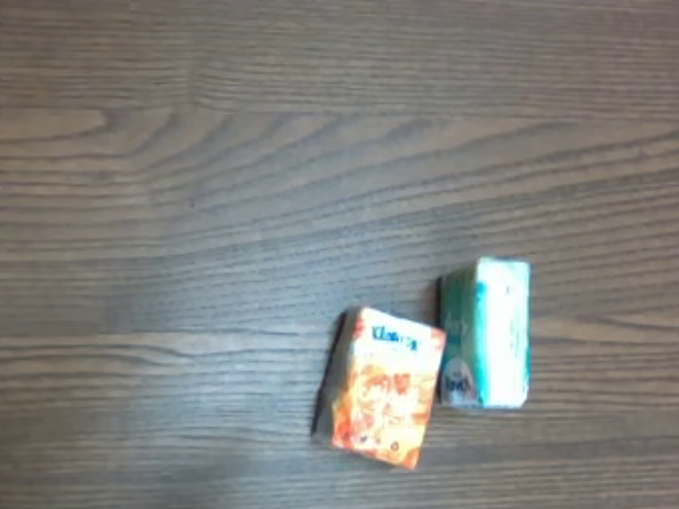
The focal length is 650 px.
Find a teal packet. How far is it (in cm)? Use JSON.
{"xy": [487, 289], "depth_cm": 32.4}
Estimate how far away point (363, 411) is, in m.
0.332
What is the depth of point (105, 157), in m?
0.350
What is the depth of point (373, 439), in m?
0.332
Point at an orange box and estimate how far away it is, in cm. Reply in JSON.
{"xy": [385, 363], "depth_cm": 33.6}
